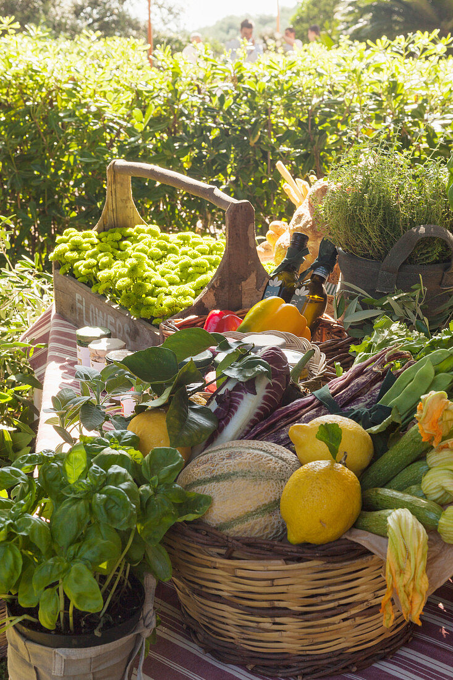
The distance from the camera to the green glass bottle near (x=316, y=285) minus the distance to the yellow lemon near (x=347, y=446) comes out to 59.0 centimeters.
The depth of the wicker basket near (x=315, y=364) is 117.7 centimeters.
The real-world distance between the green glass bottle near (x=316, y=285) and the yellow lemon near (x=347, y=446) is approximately 62.6 centimeters.
